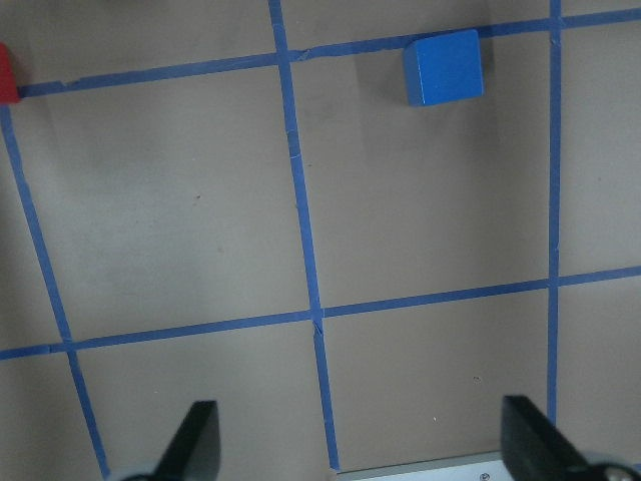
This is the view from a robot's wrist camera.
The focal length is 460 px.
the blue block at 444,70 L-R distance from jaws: 82 mm right
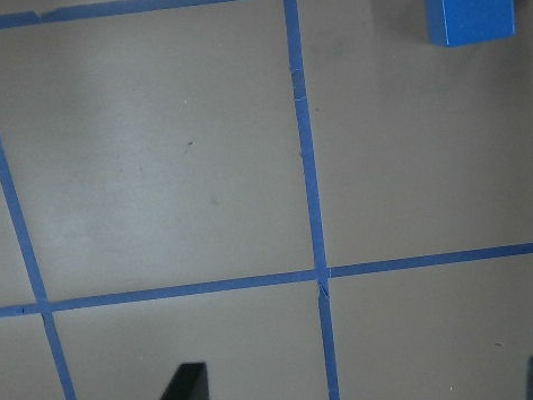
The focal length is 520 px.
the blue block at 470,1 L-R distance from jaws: 86 mm right
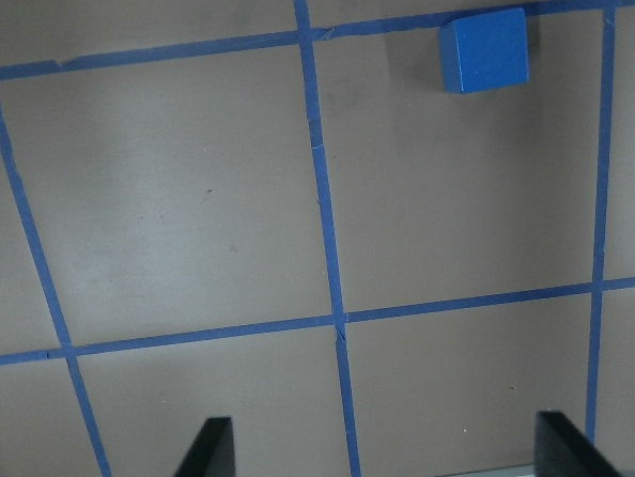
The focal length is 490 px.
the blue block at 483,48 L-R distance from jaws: 84 mm right
